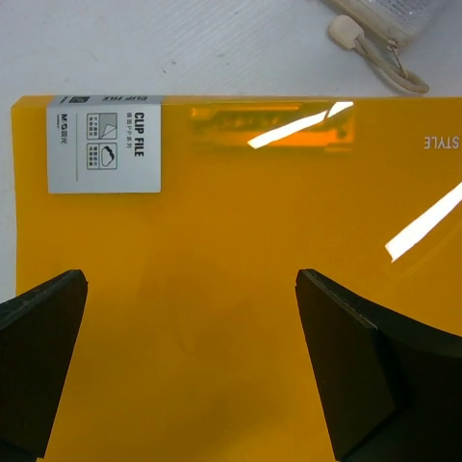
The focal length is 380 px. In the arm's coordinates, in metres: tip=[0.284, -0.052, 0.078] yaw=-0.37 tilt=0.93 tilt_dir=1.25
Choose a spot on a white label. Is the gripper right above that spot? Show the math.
White label: at (103, 139)
Where the gripper would land: (204, 268)
Error right in the picture ≈ -0.059 m
Error up in the picture ≈ 0.077 m
Picture right, in the arm's axes = (cos(yaw), sin(yaw)) = (cos(-0.37), sin(-0.37)) = (0.932, -0.362)
Picture up, in the arm's axes = (-sin(yaw), cos(yaw)) = (0.362, 0.932)
Move = error right × picture right + error up × picture up = -0.059 × (0.932, -0.362) + 0.077 × (0.362, 0.932) = (-0.027, 0.093) m
Target = tip + move = (0.284, -0.052) + (-0.027, 0.093) = (0.257, 0.041) m
Length of the move = √((-0.027)² + 0.093²) = 0.097 m
Lined up (within 0.02 m)? 0.097 ≥ 0.02, so no
